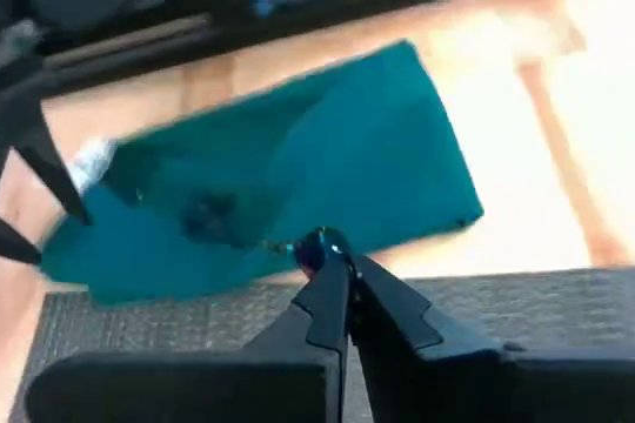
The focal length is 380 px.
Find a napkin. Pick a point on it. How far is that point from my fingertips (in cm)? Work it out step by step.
Where the fingertips would meet: at (361, 277), depth ~ 10.9 cm
Napkin: at (266, 200), depth ~ 24.1 cm
Forward = object depth - fingertip depth = 24.1 - 10.9 = 13.2 cm
Right of the fingertips ~ -4.7 cm
Down from the fingertips ~ -2.7 cm
Straight-line distance = sqrt(forward**2 + right**2 + down**2) = sqrt(13.2**2 + (-4.7)**2 + (-2.7)**2) = 14.3 cm
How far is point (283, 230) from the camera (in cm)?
22.8
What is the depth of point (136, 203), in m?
0.258
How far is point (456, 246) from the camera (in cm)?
20.2
